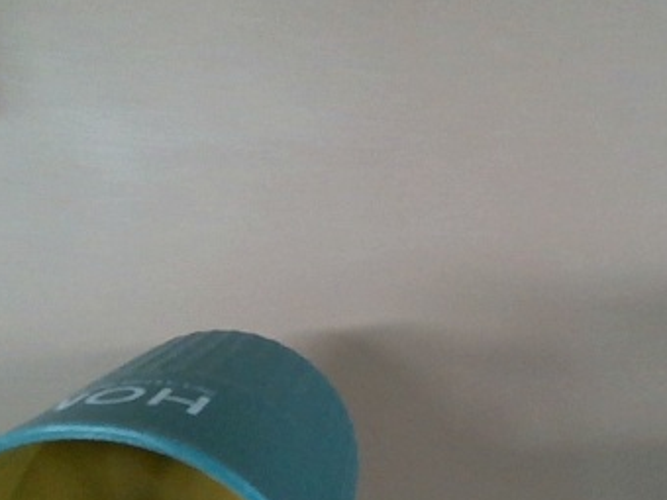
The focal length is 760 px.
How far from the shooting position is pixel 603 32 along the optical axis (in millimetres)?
270

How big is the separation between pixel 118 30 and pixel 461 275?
0.514ft

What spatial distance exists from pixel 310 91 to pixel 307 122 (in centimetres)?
1.1

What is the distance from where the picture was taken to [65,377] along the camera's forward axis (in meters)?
0.30

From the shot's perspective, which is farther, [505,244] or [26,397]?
[26,397]

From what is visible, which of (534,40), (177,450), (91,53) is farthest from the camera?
(91,53)

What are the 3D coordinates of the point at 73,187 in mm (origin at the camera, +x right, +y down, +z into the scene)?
(-99, -24, 299)

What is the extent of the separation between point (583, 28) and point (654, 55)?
2.7cm

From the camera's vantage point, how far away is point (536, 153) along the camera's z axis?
0.28 m

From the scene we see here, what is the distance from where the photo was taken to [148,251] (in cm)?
29.7

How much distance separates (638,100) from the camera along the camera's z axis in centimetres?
27.0

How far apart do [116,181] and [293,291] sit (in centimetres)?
7.9

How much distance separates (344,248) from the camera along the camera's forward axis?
288 mm

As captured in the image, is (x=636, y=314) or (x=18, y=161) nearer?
(x=636, y=314)

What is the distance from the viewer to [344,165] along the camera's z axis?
0.28 metres

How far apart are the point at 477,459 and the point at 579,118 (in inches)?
5.27

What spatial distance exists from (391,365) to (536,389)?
56mm

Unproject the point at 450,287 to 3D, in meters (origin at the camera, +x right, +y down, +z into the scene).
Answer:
(0.044, 0.014, 0.283)

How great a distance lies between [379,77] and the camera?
281 mm

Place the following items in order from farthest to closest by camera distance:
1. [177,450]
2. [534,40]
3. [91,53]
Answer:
[91,53] → [534,40] → [177,450]

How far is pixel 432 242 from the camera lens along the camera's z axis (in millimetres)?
283

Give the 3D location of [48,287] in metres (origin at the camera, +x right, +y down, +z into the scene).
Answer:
(-0.111, 0.015, 0.303)
